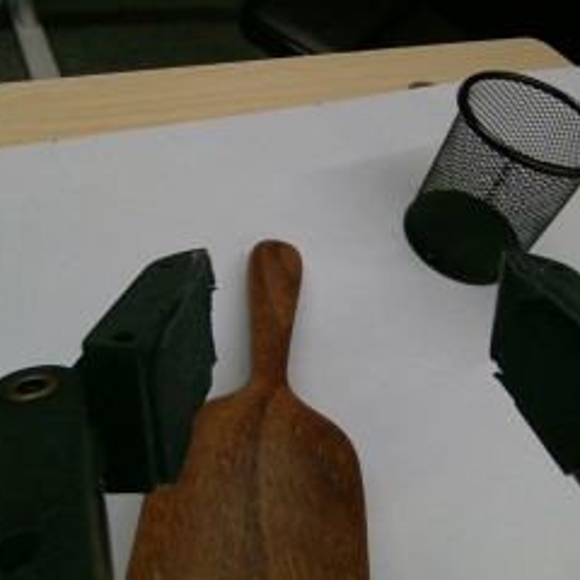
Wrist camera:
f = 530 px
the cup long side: 0.127 metres
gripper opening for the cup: 0.076 metres
